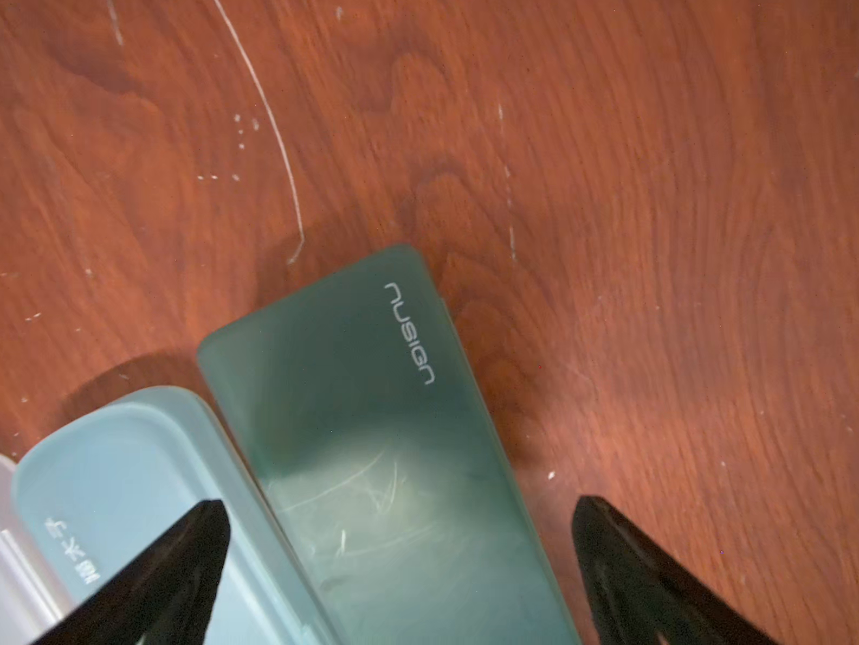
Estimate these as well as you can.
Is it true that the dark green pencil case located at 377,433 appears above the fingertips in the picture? Yes.
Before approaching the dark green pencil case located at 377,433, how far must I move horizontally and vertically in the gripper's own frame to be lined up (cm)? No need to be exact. Move the gripper 1 cm to the left and 2 cm up.
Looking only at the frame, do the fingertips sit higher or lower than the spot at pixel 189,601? In the frame, the fingertips appear higher than the spot at pixel 189,601.
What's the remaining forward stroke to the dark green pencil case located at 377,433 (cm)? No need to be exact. 1 cm from the fingertips.
